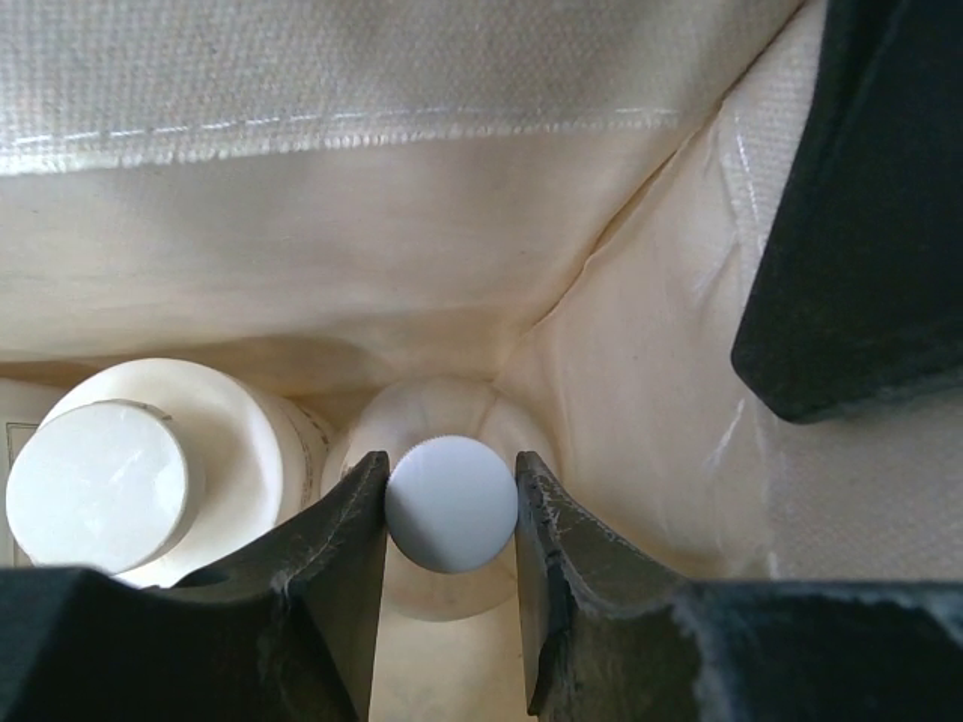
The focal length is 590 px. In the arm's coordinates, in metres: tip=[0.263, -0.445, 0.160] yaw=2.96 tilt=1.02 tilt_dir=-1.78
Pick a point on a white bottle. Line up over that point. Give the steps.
White bottle: at (161, 465)
Going straight down, the gripper lands at: (456, 464)
Error right in the image: about -0.068 m
Error up in the image: about 0.000 m
Image right, in the arm's axes = (cos(yaw), sin(yaw)) = (cos(2.96), sin(2.96)) = (-0.984, 0.181)
Image up, in the arm's axes = (-sin(yaw), cos(yaw)) = (-0.181, -0.984)
Move = error right * image right + error up * image up = -0.068 * (-0.984, 0.181) + 0.000 * (-0.181, -0.984) = (0.067, -0.012) m
New position = tip + move = (0.263, -0.445) + (0.067, -0.012) = (0.330, -0.457) m
Length of the move = sqrt(0.067^2 + (-0.012)^2) = 0.068 m
Lined up to begin with (within 0.02 m)? 0.068 >= 0.02, so no
